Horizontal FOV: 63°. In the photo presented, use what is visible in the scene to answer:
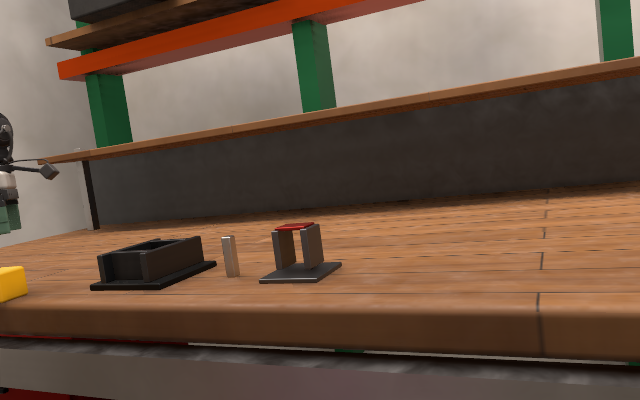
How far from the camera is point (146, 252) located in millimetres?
859

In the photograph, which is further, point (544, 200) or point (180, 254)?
point (544, 200)

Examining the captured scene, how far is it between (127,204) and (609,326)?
6.605 feet

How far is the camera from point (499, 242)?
0.87 meters

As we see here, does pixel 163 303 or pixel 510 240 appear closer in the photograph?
pixel 163 303

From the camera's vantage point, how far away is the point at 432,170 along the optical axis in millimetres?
1646

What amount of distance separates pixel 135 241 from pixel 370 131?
81.3 centimetres

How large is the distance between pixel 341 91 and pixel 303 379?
285.7cm

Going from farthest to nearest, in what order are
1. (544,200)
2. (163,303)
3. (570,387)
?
(544,200) → (163,303) → (570,387)

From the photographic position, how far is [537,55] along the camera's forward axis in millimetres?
2846

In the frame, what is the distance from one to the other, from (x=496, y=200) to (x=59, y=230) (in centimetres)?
317.4

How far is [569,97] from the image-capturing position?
4.789 ft

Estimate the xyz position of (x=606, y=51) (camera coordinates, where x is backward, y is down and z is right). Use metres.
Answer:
(-1.982, -0.568, 1.095)

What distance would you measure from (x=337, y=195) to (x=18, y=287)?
3.492ft

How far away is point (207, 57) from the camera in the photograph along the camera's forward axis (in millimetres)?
3720

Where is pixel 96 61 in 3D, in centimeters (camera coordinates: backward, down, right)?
(-294.6, -78.7, -127.0)

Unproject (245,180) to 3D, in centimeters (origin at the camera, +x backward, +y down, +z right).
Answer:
(-193.8, -7.3, -27.8)

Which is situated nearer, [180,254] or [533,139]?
[180,254]

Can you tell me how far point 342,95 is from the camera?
3.34m

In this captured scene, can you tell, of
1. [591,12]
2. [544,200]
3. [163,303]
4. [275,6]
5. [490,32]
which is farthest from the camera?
[490,32]

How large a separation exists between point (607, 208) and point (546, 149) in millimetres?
483

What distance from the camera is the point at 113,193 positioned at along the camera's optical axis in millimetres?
2220

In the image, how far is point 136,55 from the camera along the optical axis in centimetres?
282.3
